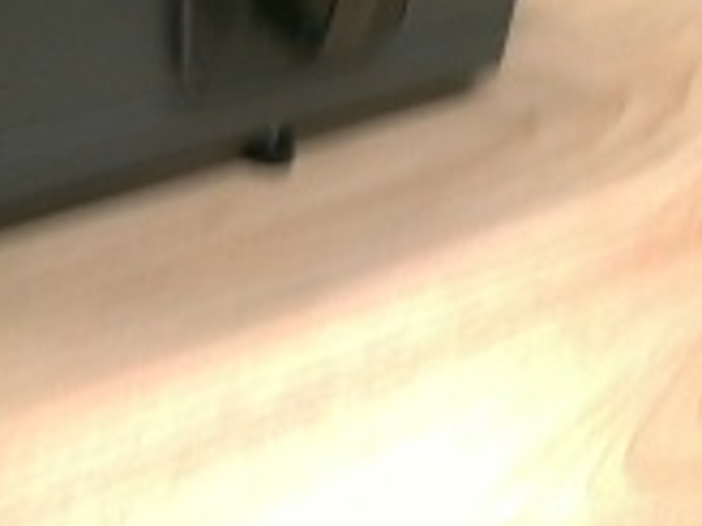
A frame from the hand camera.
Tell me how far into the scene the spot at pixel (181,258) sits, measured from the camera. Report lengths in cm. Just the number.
23.0
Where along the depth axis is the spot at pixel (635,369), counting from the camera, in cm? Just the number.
22.6
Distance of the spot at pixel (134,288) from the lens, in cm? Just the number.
21.9
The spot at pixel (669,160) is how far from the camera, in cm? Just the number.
30.8
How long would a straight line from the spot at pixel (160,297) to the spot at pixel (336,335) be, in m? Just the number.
0.042
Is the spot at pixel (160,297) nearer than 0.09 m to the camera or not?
no
